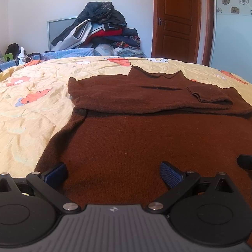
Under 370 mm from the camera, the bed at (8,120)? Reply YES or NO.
YES
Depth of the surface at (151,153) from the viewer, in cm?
About 16.2 cm
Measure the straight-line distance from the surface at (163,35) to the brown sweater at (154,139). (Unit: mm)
About 2502 mm
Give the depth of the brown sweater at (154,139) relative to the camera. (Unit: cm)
About 18.0 cm
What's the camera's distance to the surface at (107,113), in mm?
About 219 mm
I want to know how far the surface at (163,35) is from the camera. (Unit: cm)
About 204.8 cm
